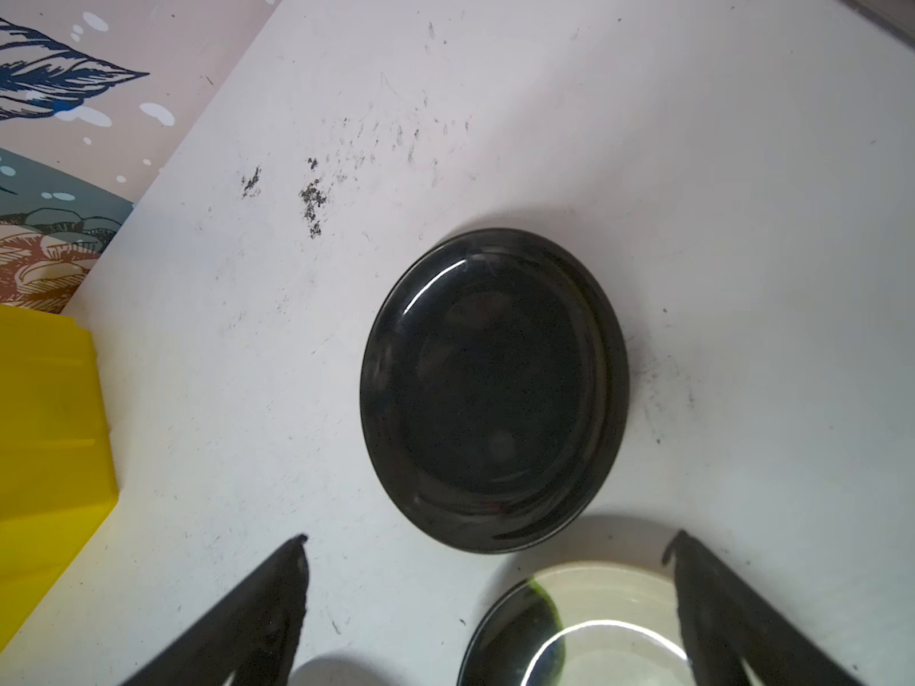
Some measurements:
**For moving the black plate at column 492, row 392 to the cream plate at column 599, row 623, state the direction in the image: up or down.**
down

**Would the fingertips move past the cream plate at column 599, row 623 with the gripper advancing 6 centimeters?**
yes

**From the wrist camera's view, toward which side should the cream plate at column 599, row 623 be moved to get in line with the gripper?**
left

